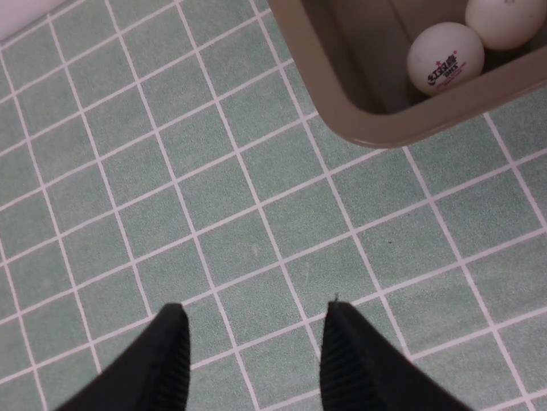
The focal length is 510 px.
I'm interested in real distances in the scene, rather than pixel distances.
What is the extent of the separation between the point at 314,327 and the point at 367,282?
0.137 ft

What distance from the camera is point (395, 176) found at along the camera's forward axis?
31.4 cm

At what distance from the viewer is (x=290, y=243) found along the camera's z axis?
1.056ft

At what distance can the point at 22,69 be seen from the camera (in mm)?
384

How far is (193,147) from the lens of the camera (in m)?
0.345

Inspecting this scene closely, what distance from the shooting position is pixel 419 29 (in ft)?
1.050

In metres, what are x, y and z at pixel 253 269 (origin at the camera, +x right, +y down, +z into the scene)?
(-0.013, 0.040, 0.325)

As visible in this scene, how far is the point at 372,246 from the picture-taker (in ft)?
1.022

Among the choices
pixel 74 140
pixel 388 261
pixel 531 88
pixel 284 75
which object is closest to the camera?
pixel 531 88

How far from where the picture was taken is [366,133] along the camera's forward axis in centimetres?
23.0

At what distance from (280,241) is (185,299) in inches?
2.88

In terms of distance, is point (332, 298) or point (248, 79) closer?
point (332, 298)

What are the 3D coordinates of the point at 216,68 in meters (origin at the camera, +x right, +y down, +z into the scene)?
(-0.039, -0.093, 0.349)

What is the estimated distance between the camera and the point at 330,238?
0.317m

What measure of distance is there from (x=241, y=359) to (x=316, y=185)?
118mm

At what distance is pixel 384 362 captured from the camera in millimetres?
90

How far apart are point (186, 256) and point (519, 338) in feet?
0.657

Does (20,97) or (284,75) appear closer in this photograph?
(284,75)

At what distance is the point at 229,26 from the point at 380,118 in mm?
166

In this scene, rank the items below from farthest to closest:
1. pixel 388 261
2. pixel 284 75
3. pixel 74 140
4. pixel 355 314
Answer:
pixel 74 140, pixel 284 75, pixel 388 261, pixel 355 314

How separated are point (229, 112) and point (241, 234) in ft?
0.270

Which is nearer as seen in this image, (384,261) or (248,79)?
(384,261)

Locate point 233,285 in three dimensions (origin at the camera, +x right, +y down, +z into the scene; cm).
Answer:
(-2.6, 5.1, 32.6)
